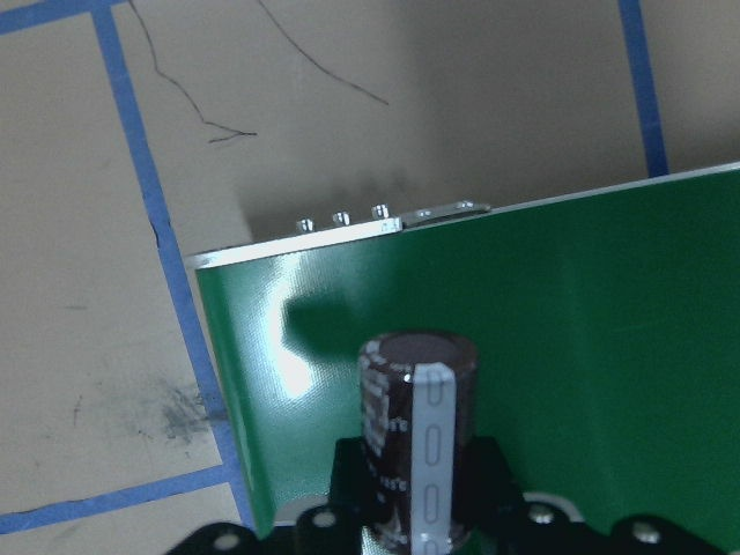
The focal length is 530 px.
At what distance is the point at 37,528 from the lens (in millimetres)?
288

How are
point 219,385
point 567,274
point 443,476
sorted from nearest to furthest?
point 443,476 < point 567,274 < point 219,385

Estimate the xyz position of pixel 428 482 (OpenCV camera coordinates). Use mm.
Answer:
(13, 52, 135)

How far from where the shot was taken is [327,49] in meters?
0.256

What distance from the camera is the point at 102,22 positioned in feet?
0.831

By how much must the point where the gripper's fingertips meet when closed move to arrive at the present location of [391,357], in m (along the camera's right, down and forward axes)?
(-0.008, -0.038, -0.025)

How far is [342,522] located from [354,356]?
9.6cm

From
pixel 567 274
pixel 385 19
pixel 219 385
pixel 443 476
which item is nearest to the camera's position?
pixel 443 476

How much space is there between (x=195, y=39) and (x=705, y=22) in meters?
0.244

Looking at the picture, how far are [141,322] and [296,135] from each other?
12.3 centimetres

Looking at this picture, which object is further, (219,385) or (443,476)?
(219,385)

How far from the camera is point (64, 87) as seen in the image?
0.843ft

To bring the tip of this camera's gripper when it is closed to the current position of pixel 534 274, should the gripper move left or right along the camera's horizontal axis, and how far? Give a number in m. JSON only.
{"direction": "right", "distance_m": 0.049}

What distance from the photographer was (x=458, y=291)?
20.3 centimetres

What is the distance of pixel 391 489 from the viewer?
13.6 centimetres

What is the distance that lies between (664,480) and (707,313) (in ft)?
0.225

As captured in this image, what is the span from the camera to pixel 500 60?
10.12 inches

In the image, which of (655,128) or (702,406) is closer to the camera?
(702,406)

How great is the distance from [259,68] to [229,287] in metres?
0.119

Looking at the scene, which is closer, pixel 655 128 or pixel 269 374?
pixel 269 374

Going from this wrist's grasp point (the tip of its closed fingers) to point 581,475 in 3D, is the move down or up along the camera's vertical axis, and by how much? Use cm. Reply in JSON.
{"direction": "down", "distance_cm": 2.1}

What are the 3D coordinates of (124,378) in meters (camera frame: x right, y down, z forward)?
(-0.130, 0.053, 0.277)

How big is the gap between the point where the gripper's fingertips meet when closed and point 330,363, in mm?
59

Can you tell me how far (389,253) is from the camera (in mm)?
200

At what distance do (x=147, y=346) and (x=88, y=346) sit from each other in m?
0.030

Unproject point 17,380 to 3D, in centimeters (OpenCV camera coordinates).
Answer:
(-18.5, 5.4, 27.6)

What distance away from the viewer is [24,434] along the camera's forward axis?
0.919 ft
